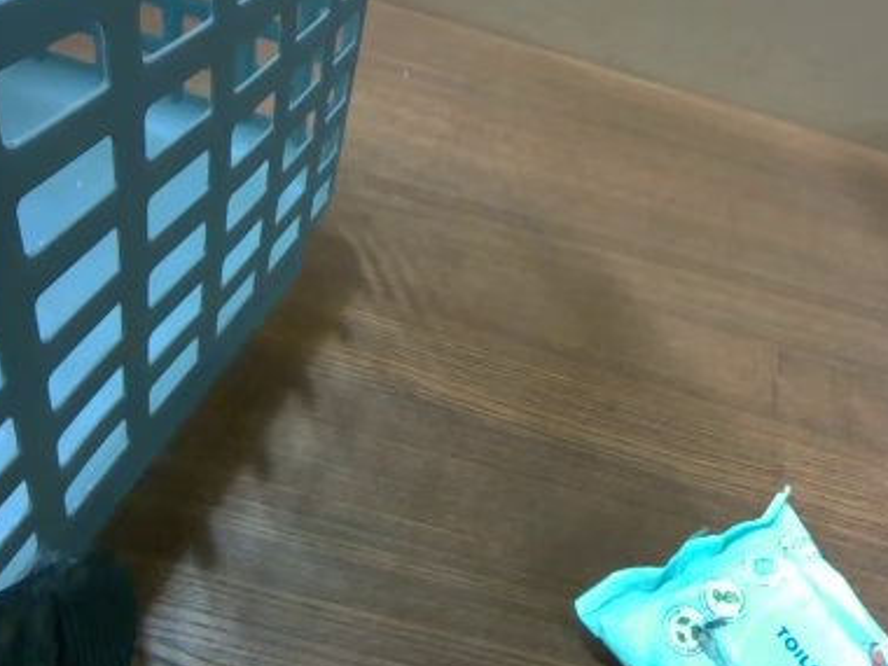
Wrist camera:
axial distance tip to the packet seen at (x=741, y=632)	8.7 cm
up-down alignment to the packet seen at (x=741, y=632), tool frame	10.7 cm down
